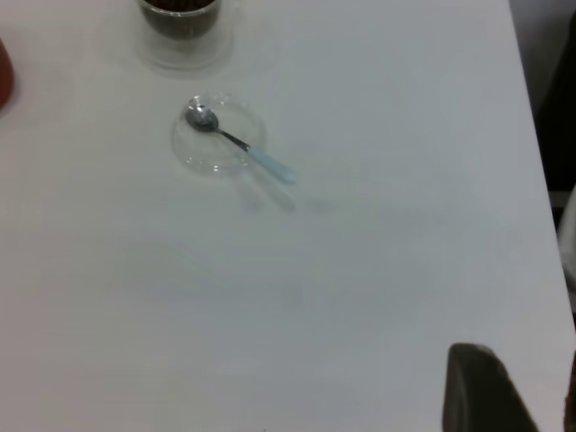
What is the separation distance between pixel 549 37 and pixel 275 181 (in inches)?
22.38

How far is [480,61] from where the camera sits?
0.651 metres

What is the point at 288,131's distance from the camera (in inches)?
22.96

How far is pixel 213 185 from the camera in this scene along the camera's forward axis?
545 millimetres

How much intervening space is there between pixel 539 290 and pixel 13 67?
0.531 metres

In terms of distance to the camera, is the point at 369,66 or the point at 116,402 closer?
the point at 116,402

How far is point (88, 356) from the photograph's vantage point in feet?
1.499

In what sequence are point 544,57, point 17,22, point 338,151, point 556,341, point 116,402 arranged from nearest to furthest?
point 116,402 < point 556,341 < point 338,151 < point 17,22 < point 544,57

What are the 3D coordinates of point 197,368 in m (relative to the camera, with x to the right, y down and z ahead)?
(-0.068, 0.116, 0.458)

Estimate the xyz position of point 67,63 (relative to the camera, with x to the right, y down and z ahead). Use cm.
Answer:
(-21.9, -15.2, 60.8)

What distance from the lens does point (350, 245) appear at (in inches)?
20.61

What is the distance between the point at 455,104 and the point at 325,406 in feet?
1.104

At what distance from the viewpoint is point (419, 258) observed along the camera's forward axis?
0.522m

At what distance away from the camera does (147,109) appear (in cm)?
58.5

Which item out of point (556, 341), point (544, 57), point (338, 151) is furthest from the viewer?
point (544, 57)

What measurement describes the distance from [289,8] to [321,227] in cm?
27.9

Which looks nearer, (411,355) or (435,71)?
(411,355)

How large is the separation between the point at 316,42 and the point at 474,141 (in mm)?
196

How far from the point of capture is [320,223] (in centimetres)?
53.3

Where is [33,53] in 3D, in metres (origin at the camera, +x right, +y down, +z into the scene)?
(-0.254, -0.162, 0.612)

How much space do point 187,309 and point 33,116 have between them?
0.244 m

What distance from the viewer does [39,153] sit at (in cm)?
54.8

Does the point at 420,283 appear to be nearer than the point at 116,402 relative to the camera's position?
No
